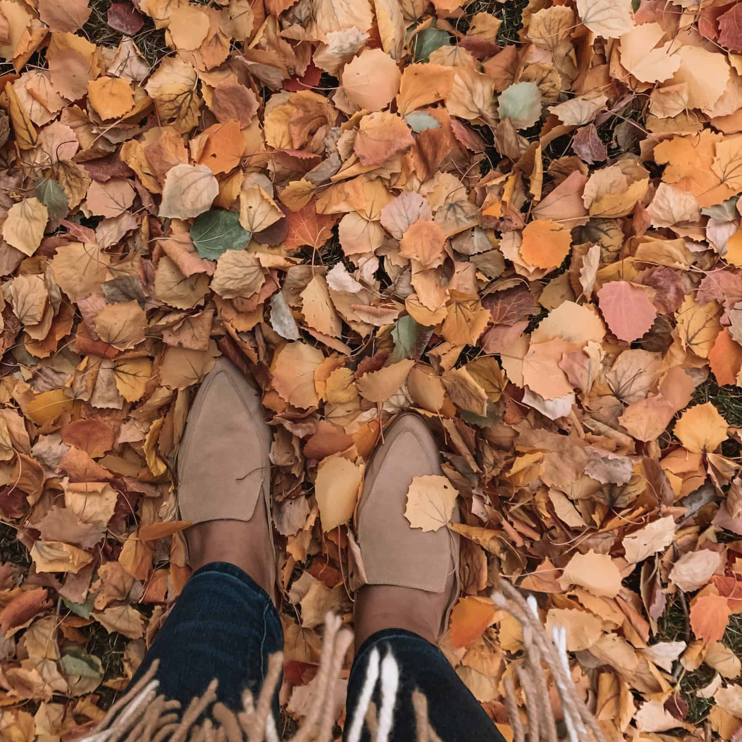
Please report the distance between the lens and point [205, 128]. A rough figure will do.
about 0.80 meters
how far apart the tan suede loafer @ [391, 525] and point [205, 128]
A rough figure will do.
about 0.41 meters
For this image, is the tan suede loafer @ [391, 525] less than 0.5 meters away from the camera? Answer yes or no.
no
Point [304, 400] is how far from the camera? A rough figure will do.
about 0.80 meters
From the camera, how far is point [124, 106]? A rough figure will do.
about 0.79 meters
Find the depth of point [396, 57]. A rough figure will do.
about 0.79 meters
